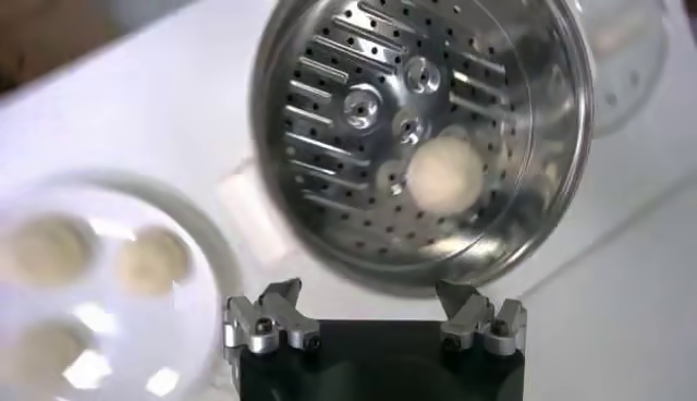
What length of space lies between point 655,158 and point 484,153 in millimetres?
443

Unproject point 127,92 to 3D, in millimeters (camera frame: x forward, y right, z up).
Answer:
(435, -276, 135)

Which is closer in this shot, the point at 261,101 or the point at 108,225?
the point at 261,101

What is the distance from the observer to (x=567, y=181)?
1.043ft

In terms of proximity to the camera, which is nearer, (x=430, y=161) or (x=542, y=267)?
(x=430, y=161)

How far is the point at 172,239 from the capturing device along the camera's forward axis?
17.45 inches

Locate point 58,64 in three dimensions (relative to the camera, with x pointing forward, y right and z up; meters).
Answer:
(0.980, -0.816, 0.380)

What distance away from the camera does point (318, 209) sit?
1.146ft

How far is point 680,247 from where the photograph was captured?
0.626 metres

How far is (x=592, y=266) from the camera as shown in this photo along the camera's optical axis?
589mm

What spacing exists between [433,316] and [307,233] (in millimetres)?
329

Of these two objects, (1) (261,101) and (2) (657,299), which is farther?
(2) (657,299)

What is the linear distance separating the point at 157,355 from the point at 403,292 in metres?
0.374

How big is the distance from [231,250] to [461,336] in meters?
0.392

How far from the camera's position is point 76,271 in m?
0.433

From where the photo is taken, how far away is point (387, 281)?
0.307 meters

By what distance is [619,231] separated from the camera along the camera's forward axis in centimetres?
59.8

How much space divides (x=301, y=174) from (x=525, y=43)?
252 millimetres

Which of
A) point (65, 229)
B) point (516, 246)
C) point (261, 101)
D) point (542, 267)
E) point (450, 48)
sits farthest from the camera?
point (542, 267)

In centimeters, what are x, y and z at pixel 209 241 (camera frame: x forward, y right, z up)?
(47.3, -19.0, -5.2)

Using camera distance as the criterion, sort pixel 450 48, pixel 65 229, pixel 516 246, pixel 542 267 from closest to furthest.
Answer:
pixel 516 246, pixel 450 48, pixel 65 229, pixel 542 267

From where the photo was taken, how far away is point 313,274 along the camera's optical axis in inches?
19.89

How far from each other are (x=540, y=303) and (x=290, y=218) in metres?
0.488
